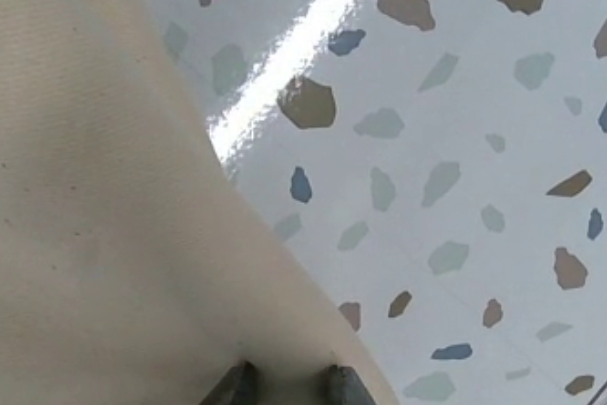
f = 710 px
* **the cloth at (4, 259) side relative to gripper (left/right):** left
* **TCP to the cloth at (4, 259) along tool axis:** 1 centimeter
